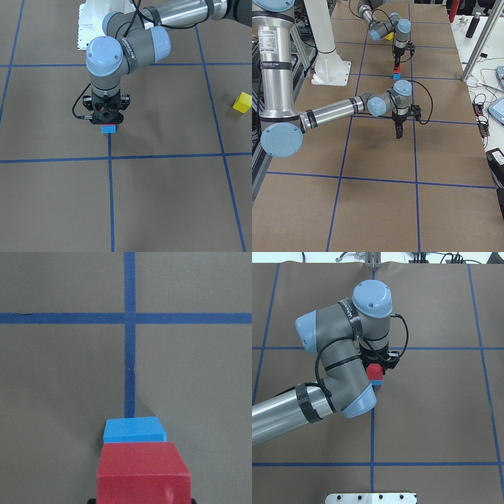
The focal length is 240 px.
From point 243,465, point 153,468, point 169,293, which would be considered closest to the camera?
point 153,468

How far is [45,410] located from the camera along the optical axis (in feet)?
0.768

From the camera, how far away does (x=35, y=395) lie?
232 millimetres

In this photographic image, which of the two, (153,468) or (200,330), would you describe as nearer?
(153,468)

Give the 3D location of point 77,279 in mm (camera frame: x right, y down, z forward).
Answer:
(-44, -89, 221)

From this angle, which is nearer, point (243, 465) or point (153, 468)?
point (153, 468)

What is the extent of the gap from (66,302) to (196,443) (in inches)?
7.23

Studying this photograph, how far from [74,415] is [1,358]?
0.284 feet

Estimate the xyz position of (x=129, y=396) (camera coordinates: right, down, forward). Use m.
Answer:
(0.003, 0.018, 0.235)

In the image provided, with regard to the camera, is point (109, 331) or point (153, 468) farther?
point (109, 331)

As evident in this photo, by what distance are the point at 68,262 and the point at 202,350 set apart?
14.7 centimetres

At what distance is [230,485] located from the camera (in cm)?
24.8

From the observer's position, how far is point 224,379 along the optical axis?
0.236 m

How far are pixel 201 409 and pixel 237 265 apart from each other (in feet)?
0.451

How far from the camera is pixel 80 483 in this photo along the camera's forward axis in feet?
0.799

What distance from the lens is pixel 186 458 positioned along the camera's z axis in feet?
0.800

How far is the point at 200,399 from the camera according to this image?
23.7cm

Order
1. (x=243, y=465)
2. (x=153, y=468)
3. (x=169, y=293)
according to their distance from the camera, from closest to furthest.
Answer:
(x=153, y=468) → (x=169, y=293) → (x=243, y=465)

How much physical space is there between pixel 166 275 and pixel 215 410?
0.136m

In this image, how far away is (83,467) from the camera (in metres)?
0.242

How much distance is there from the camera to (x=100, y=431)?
238 millimetres

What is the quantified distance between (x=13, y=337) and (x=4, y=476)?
138 mm

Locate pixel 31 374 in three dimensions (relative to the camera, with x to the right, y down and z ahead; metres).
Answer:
(-0.090, -0.004, 0.230)
